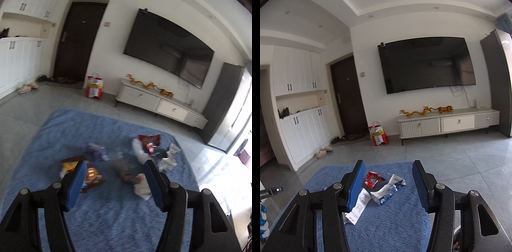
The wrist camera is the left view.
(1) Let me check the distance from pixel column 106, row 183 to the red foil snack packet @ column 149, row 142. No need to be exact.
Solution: about 23 cm
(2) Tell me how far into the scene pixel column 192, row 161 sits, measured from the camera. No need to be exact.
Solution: about 133 cm
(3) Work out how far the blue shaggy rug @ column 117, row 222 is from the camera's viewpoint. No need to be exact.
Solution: about 20 cm
